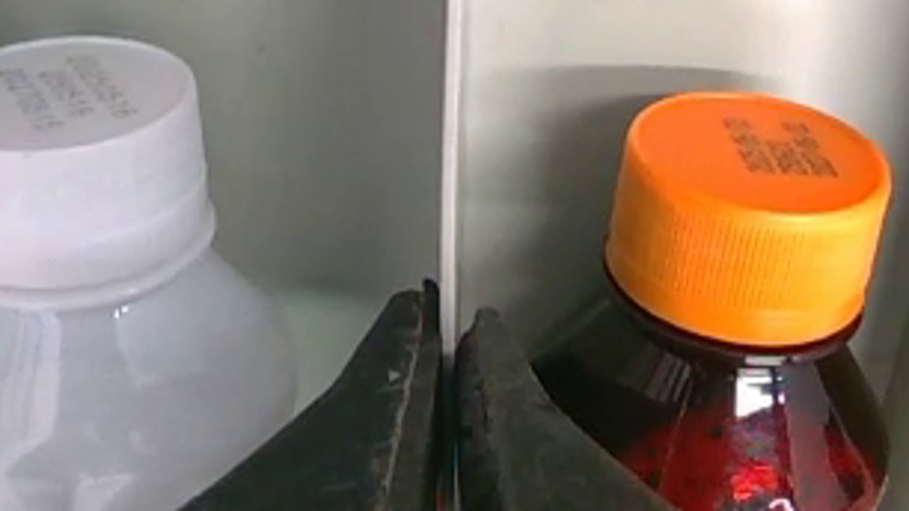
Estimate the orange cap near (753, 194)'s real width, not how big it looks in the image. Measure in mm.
30 millimetres
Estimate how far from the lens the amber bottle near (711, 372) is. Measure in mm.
132 millimetres
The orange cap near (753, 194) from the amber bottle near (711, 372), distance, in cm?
2 centimetres
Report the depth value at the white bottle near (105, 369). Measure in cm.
13 centimetres
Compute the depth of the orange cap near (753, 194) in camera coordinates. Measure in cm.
13 centimetres
